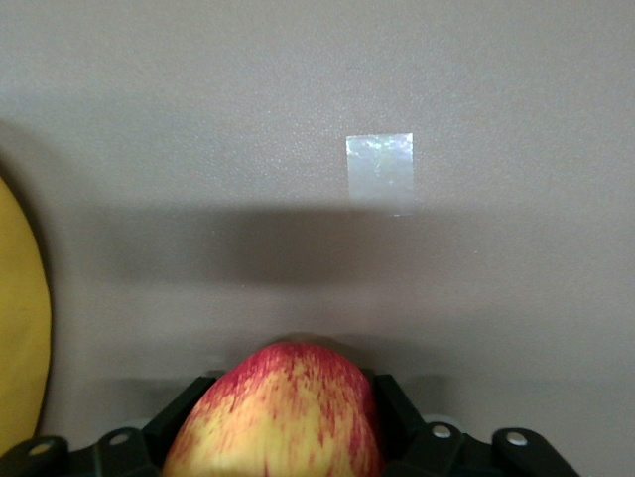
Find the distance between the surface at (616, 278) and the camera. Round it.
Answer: Close to 6 inches.
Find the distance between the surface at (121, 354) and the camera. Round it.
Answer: Close to 6 inches.
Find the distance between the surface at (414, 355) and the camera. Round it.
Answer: Close to 6 inches.
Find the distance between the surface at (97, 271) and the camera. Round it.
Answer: Close to 6 inches.
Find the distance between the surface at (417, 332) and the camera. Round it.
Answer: Close to 6 inches.
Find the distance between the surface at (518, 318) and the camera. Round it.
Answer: Close to 6 inches.
